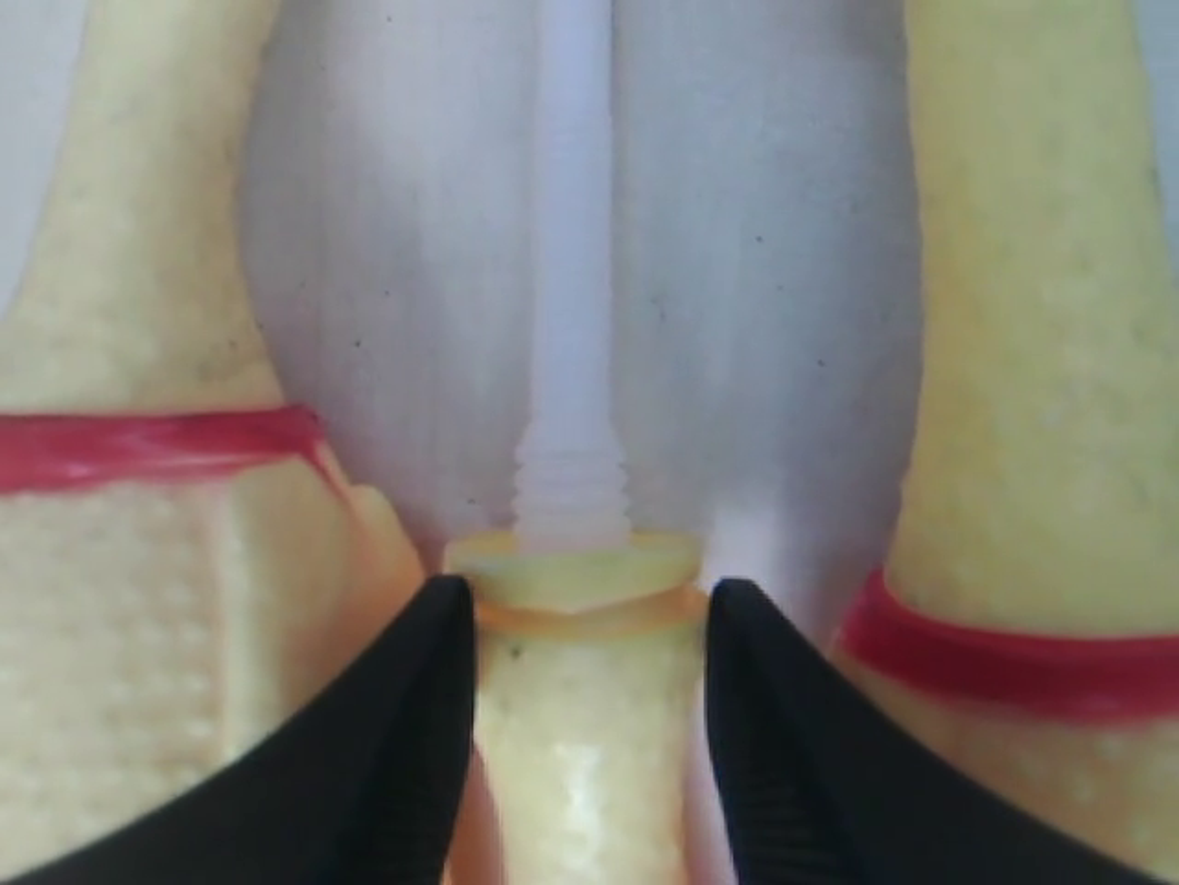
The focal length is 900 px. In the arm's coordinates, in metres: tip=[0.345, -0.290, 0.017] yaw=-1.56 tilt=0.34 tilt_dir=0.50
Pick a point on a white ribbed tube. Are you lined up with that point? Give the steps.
White ribbed tube: at (571, 480)
Going straight down, the gripper lands at: (600, 643)
Error right in the image ≈ -0.009 m
Error up in the image ≈ 0.017 m
Image right, in the arm's axes = (cos(yaw), sin(yaw)) = (cos(-1.56), sin(-1.56)) = (0.011, -1.000)
Image up, in the arm's axes = (-sin(yaw), cos(yaw)) = (1.000, 0.011)
Move = error right · image right + error up · image up = -0.009 · (0.011, -1.000) + 0.017 · (1.000, 0.011) = (0.017, 0.009) m
New position = tip + move = (0.345, -0.290) + (0.017, 0.009) = (0.362, -0.281) m
Length of the move = √(0.017² + 0.009²) = 0.019 m
Lined up (within 0.02 m)? 0.019 < 0.02, so yes
